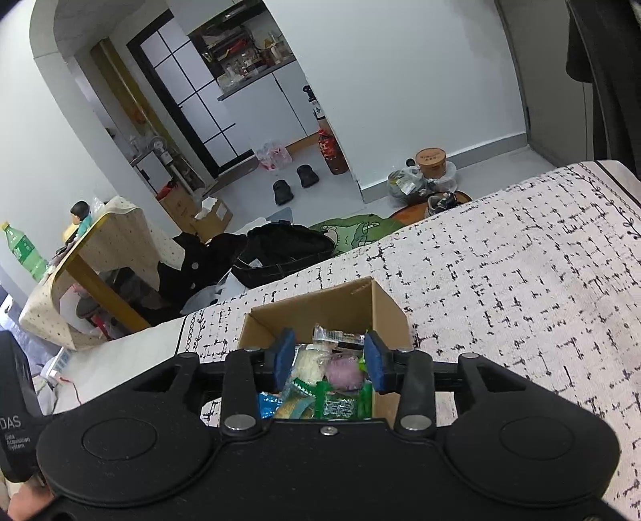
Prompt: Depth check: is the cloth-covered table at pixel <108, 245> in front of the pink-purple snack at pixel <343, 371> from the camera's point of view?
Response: nope

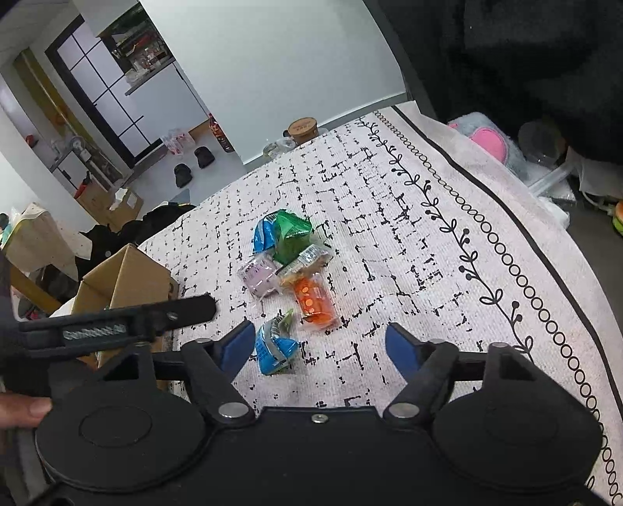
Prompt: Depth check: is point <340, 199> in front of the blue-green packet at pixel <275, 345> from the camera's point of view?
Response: nope

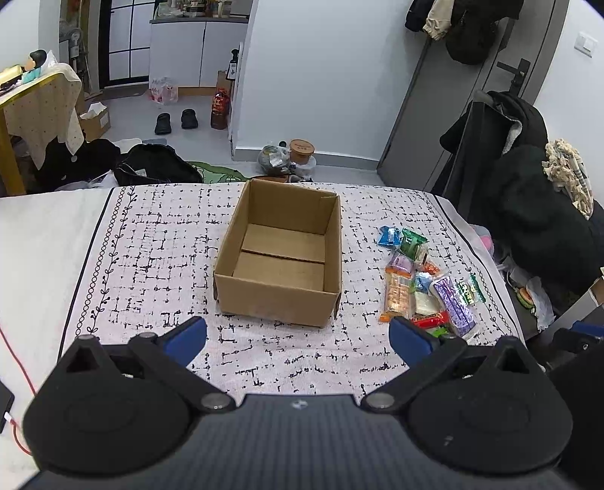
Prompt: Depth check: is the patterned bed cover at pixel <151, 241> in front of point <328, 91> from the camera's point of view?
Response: yep

